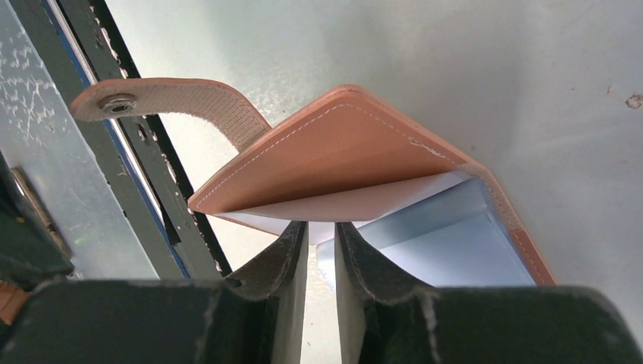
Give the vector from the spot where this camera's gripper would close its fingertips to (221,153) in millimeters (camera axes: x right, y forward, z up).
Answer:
(-65, 62, 35)

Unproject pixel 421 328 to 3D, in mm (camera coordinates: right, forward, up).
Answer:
(9, 32, -14)

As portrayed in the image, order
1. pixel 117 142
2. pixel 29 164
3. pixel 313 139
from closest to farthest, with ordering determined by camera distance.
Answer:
1. pixel 313 139
2. pixel 117 142
3. pixel 29 164

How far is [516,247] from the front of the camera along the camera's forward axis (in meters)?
0.12

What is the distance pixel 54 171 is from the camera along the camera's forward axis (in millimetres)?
406

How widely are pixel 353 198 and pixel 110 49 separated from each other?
0.23 meters

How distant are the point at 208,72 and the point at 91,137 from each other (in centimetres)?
18.8

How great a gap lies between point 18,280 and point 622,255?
0.610ft

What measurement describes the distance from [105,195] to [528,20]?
0.39m

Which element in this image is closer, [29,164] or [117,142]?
[117,142]

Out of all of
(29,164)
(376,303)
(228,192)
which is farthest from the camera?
(29,164)

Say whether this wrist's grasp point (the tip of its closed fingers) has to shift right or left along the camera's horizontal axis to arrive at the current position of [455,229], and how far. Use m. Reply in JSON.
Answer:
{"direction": "right", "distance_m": 0.052}

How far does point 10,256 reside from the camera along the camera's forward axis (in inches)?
3.36

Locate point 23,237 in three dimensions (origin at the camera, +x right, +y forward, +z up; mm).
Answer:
(-88, 94, -16)

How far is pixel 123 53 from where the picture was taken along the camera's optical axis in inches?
8.98

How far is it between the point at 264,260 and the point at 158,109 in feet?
0.19

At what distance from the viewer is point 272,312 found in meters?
0.04

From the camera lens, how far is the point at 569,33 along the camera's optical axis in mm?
97

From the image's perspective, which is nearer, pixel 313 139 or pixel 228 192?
pixel 313 139

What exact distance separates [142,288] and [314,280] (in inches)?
7.38

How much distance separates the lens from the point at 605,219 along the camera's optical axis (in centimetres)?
11.1

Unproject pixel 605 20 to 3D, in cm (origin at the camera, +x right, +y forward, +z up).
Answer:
(8.0, 9.2, 4.6)

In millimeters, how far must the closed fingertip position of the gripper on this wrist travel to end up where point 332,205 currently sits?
27

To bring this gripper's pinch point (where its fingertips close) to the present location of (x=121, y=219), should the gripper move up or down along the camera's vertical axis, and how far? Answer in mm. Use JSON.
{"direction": "down", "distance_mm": 23}

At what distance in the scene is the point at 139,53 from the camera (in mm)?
220

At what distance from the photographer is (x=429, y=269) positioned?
0.14 metres
